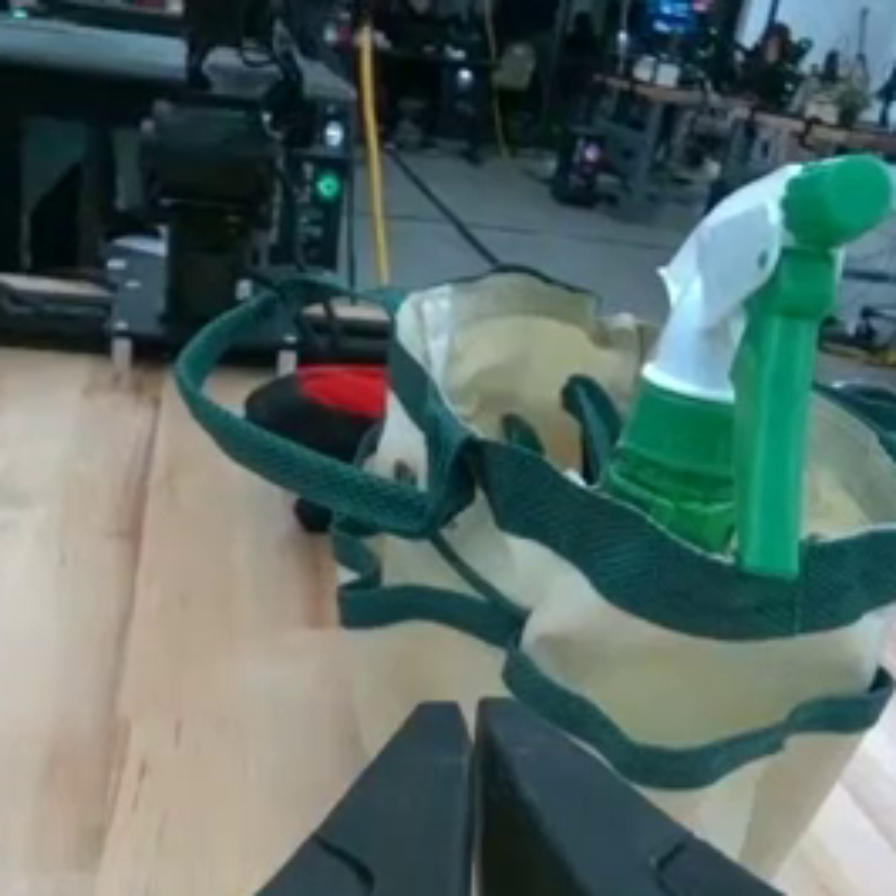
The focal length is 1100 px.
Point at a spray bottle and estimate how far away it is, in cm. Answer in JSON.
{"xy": [709, 449], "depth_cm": 23.8}
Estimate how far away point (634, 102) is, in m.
5.972
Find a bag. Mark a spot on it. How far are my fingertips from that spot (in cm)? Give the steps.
Where the fingertips would meet: pixel (477, 744), depth ≈ 10.9 cm
Bag: pixel (523, 587), depth ≈ 24.8 cm
Forward = object depth - fingertip depth = 24.8 - 10.9 = 13.9 cm
Right of the fingertips ≈ 2.4 cm
Down from the fingertips ≈ -1.2 cm
Distance = √(forward² + right² + down²) = √(13.9² + 2.4² + (-1.2)²) = 14.2 cm
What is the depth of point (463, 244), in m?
5.401
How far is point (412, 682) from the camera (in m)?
0.303
